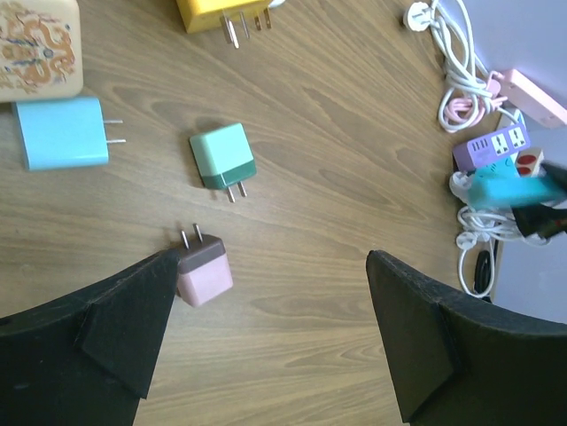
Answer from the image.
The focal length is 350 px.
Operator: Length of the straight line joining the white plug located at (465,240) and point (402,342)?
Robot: Roughly 605 millimetres.
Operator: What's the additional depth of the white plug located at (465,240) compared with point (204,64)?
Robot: The white plug located at (465,240) is 358 millimetres farther back.
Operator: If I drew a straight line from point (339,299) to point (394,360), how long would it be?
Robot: Estimated: 319 millimetres.
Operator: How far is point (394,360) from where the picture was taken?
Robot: Around 117 millimetres.
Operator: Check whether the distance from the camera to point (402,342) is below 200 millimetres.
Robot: Yes
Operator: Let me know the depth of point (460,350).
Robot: 72 millimetres or so.
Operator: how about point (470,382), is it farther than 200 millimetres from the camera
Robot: No
